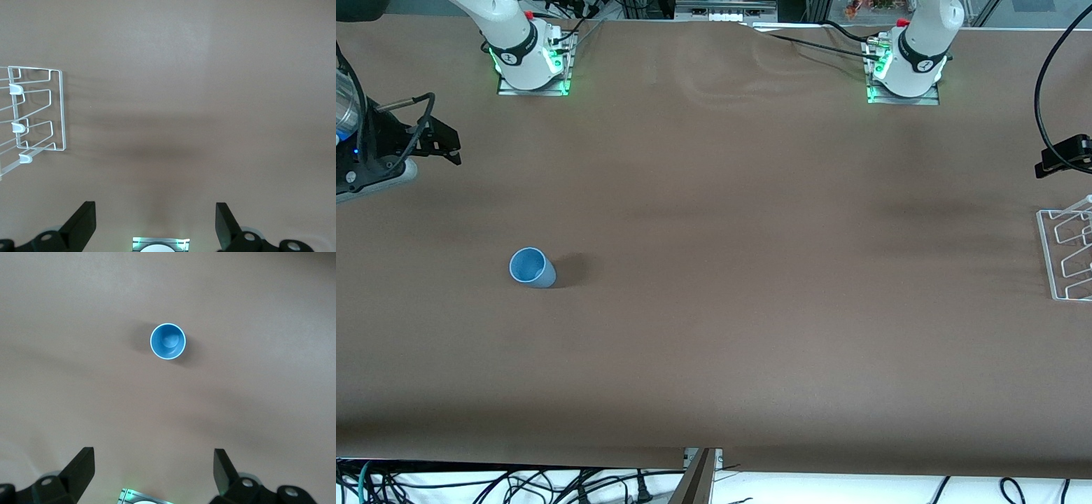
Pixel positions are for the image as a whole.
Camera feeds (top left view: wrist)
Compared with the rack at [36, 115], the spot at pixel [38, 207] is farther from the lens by 8.7 cm.
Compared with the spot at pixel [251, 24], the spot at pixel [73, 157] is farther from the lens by 9.2 cm.
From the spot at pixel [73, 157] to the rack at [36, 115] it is 15.4 cm.
